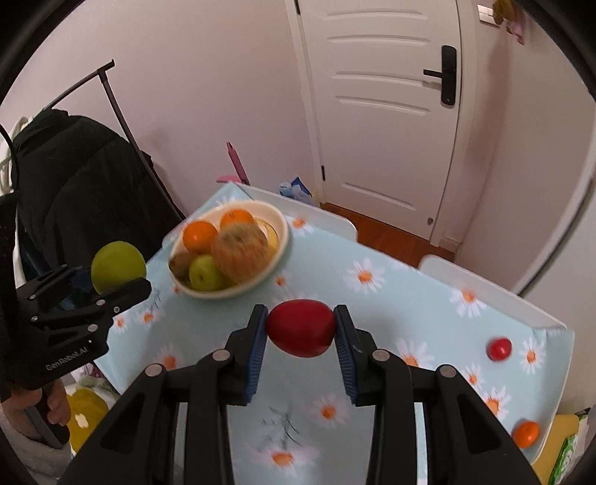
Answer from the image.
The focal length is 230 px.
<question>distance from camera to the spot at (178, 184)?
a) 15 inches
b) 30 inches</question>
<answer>b</answer>
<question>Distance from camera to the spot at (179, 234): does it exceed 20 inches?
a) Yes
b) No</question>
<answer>b</answer>
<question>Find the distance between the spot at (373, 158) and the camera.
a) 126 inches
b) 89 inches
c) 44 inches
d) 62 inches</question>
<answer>c</answer>
